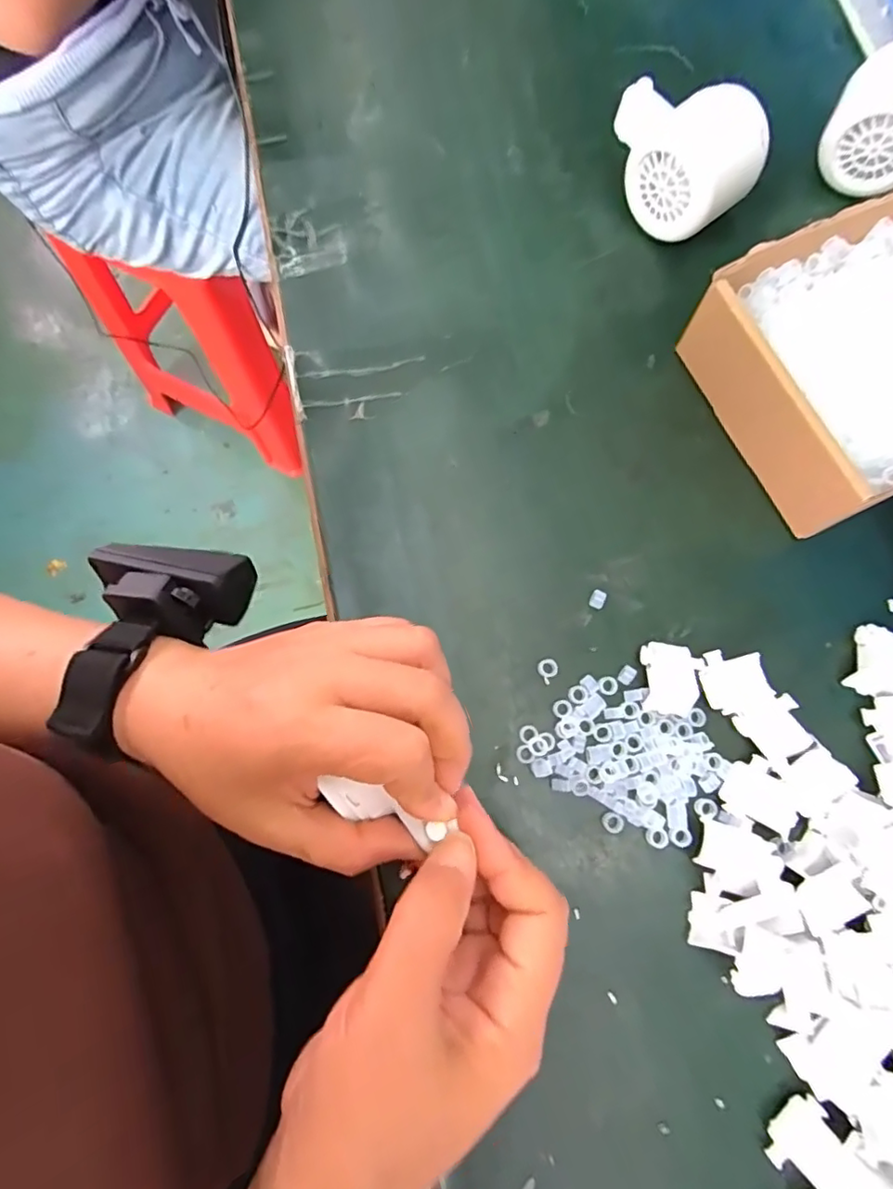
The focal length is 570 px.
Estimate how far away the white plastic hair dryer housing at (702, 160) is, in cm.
32.4
